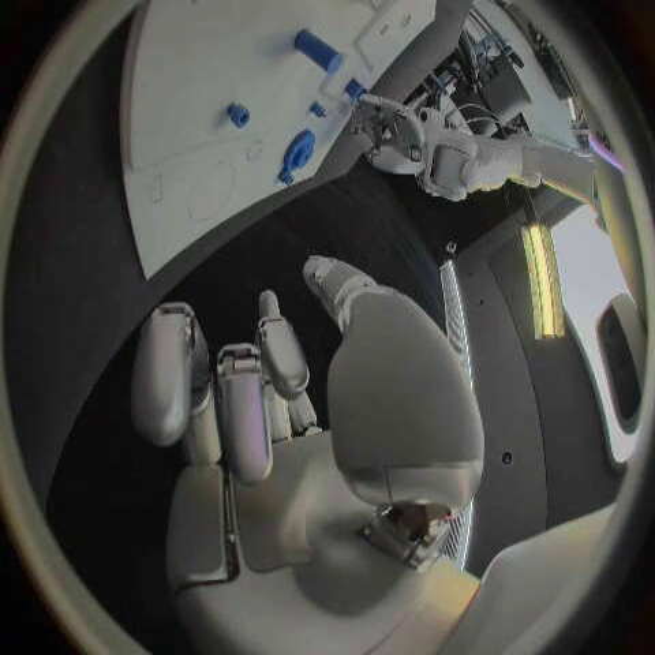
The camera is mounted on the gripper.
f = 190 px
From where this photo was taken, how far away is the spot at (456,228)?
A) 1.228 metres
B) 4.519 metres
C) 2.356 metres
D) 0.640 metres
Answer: C
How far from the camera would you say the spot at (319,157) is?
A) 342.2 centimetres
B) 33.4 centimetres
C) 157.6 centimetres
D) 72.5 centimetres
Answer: B
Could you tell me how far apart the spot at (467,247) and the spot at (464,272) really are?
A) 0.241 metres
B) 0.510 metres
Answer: B
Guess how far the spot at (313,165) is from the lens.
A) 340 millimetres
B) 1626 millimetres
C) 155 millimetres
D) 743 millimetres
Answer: A
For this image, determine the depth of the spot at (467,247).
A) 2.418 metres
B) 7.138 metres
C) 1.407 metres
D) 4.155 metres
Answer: A
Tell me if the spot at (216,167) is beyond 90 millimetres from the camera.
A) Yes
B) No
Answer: A
